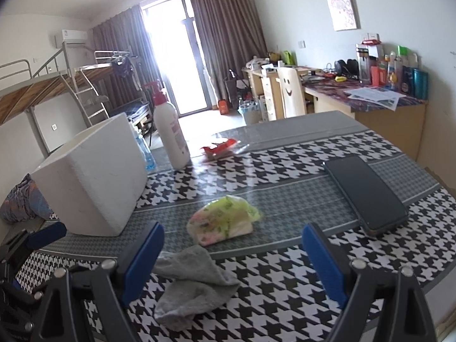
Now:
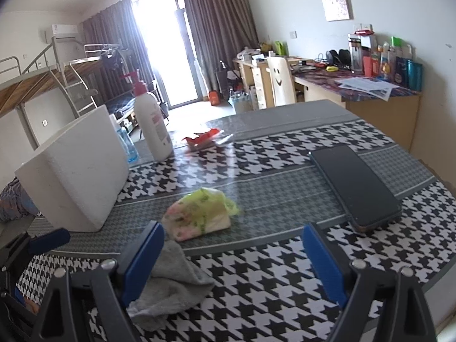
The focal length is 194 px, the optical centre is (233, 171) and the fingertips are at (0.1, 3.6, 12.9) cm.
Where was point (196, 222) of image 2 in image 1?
[220, 228]
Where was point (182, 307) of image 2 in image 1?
[211, 307]
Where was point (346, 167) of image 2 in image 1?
[358, 176]
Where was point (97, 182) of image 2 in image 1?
[118, 188]
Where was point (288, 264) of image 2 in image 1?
[307, 265]
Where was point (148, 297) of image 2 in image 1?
[174, 299]
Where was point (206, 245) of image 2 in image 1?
[230, 249]
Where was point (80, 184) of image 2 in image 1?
[102, 189]
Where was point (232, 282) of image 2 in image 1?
[256, 282]
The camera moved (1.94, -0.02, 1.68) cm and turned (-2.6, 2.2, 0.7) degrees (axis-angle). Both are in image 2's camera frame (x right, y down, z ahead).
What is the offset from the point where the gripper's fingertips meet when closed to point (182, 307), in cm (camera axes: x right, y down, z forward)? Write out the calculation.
Same point in image 1: (211, 307)
Lens distortion: too large to triangulate
Depth ≈ 14.1 cm
Right of the camera ≈ -4.6 cm
Down from the camera ≈ 12.4 cm
From the fingertips = (right, down, depth) - fingertips = (-4.6, 12.4, 14.1) - (0.1, 3.6, 12.9) = (-4.7, 8.8, 1.2) cm
Between the fingers? no
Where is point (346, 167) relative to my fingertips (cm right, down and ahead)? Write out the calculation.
Same point in image 1: (358, 176)
Lens distortion: too large to triangulate
Depth ≈ 24.2 cm
Right of the camera ≈ 16.2 cm
Down from the camera ≈ -0.6 cm
From the fingertips = (right, down, depth) - fingertips = (16.2, -0.6, 24.2) - (0.1, 3.6, 12.9) = (16.1, -4.2, 11.3) cm
Between the fingers? no
